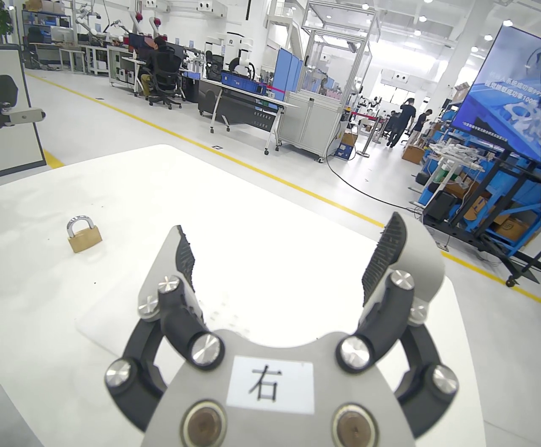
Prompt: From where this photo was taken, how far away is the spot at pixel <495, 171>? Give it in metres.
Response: 1.726

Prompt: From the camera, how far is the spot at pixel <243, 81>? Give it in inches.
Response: 113.6

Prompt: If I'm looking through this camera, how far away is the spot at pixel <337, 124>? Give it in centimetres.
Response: 312.8

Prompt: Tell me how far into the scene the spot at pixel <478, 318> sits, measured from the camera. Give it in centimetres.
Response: 134.0

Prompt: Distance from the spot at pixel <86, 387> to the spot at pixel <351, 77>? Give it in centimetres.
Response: 350.2

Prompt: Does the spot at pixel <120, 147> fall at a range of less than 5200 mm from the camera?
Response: yes

